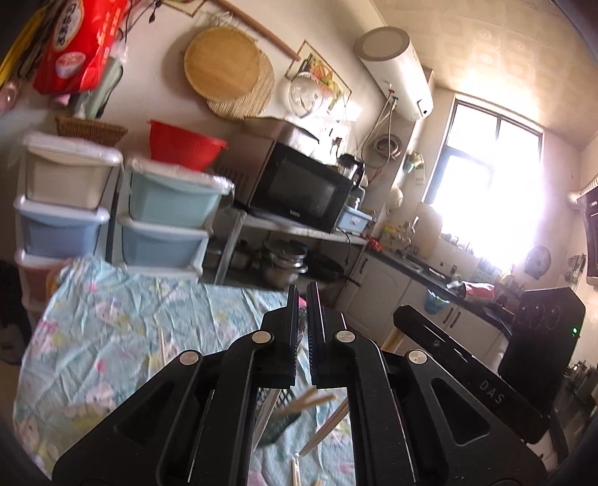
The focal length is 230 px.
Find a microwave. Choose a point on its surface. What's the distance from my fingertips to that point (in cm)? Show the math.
Where the fingertips would meet: pixel (297, 298), depth ~ 13.1 cm
Microwave: pixel (277, 179), depth ~ 80.0 cm
Ahead = object depth - fingertip depth = 80.0 - 13.1 = 66.9 cm
Right of the fingertips ~ -7.5 cm
Down from the fingertips ~ -24.3 cm
Distance = sqrt(ahead**2 + right**2 + down**2) = sqrt(66.9**2 + (-7.5)**2 + (-24.3)**2) = 71.6 cm
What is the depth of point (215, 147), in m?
0.649
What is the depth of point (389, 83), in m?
1.290
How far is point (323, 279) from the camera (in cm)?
153.4
